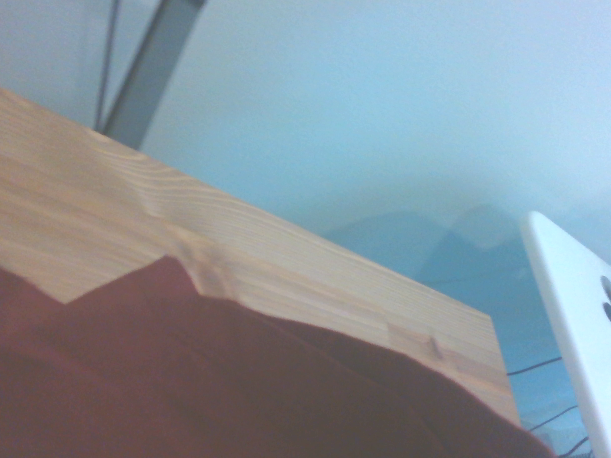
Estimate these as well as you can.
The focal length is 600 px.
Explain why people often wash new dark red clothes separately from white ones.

The dye can run in the wash and stain the white clothes pink.

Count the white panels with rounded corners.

One

How much greater is the camera distance to the spot at (x=606, y=448) than to the table located at (x=109, y=222)? (in centimeters)

28.3 cm.

Q: distance between the spot at (x=505, y=237) and the table located at (x=109, y=222)? (in centimeters)

63.8 cm.

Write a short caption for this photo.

Dark red fabric on a wooden surface

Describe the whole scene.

A dark reddish-brown cloth lies across a light wooden surface with visible grain, seen at a tilt. Behind it is a pale bluish wall with soft shadows, and a grey bar shows at the upper left. On the right is the edge of a white panel with rounded corners, with a few thin dark cables near it.

